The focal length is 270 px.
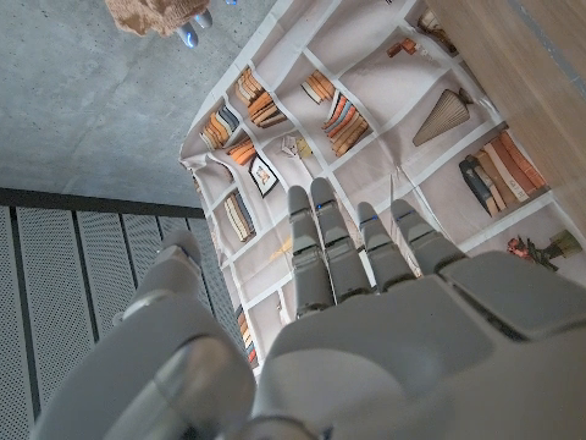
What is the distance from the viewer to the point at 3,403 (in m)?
0.933

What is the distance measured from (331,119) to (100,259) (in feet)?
4.090

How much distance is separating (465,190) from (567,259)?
0.204 meters

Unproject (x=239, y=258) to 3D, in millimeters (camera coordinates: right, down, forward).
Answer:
(-172, 118, 908)

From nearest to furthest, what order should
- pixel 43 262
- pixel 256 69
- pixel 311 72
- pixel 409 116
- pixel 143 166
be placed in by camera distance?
pixel 409 116
pixel 311 72
pixel 256 69
pixel 43 262
pixel 143 166

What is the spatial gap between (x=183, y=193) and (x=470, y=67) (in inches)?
63.39

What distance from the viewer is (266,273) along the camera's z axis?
833mm

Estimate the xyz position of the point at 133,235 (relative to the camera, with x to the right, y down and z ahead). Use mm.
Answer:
(-849, 78, 1526)

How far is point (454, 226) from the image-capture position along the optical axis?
55.7cm

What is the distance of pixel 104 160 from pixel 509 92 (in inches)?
57.96

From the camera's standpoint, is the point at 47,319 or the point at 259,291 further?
the point at 47,319

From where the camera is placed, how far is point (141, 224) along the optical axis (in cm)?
158.7

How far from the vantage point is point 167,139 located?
1.324 meters

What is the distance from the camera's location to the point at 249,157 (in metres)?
0.878

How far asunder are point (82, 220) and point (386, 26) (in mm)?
1483

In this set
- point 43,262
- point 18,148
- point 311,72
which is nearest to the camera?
point 311,72

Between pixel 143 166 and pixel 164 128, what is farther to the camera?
pixel 143 166

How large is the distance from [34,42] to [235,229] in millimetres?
723

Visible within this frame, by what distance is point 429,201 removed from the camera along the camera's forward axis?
0.589 meters

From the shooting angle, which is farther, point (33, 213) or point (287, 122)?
point (33, 213)

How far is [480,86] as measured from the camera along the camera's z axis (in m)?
0.545

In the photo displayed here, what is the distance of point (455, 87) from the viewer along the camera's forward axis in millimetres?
566

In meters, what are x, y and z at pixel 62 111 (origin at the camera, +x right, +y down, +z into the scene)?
(-0.803, -0.347, 1.026)
